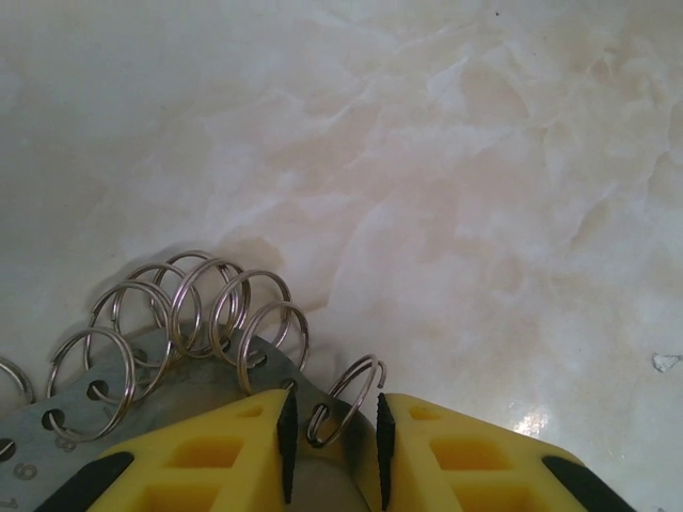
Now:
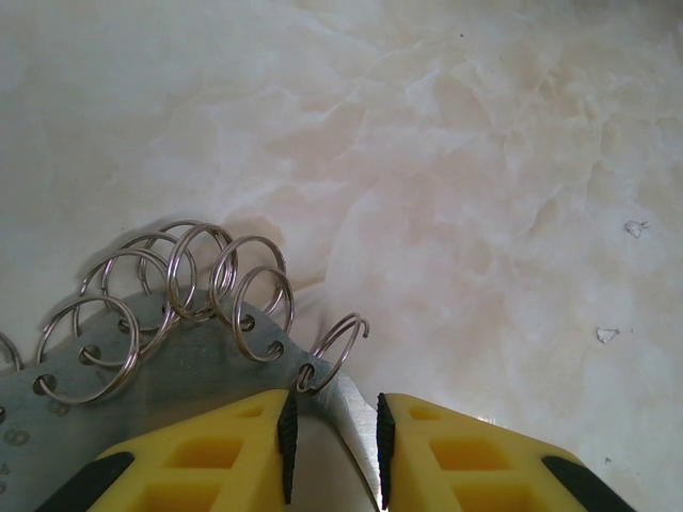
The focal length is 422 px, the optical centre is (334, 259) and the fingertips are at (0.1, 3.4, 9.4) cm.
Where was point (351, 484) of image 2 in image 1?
out of view
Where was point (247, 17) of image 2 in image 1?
[248, 14]
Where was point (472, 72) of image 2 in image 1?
[508, 56]
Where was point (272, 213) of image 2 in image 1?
[271, 233]
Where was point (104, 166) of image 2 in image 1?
[93, 190]
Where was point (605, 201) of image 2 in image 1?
[671, 201]
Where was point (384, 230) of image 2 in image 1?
[397, 247]
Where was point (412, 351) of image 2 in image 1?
[428, 385]
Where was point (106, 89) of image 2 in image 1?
[97, 105]
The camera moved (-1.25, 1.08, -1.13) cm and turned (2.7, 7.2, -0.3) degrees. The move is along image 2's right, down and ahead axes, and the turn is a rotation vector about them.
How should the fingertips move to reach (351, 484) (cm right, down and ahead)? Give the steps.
Same point in image 1: out of view, so can't triangulate
Depth ≈ 10.3 cm
Right of the camera = (x - centre x) · depth / focal length = (351 - 334) · 10.3 / 422 = 0.4 cm
Down from the camera = (y - centre y) · depth / focal length = (484 - 259) · 10.3 / 422 = 5.5 cm
From the fingertips = (right, down, depth) - fingertips = (0.4, 5.5, 10.3) - (0.1, 3.4, 9.4) = (0.3, 2.1, 0.9) cm
If I closed now, would that point be between the fingertips? no
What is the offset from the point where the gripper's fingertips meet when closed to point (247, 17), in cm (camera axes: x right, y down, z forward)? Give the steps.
Same point in image 1: (248, 14)
Lens distortion: small
With the camera's turn undone = (248, 14) rotated by (-2.7, -7.2, 0.3) degrees = (195, 32)
Shift in x = 195 - 247 = -52 px
Pixels from centre = 195 - 334 = -139 px
Depth = (focal length · move right - pixels from centre · move ahead) / shift = (422 · (-1.25) - (-139) · (-1.13)) / (-52) = (-527.5 - 157.07) / (-52) = -684.57 / (-52) = 13.2 cm
Right of the camera ≈ -2.8 cm
Down from the camera ≈ -7.7 cm
From the fingertips = (right, down, depth) - fingertips = (-2.8, -7.7, 13.2) - (0.1, 3.4, 9.4) = (-2.9, -11.1, 3.8) cm
If I closed now, would that point be between the fingertips? no
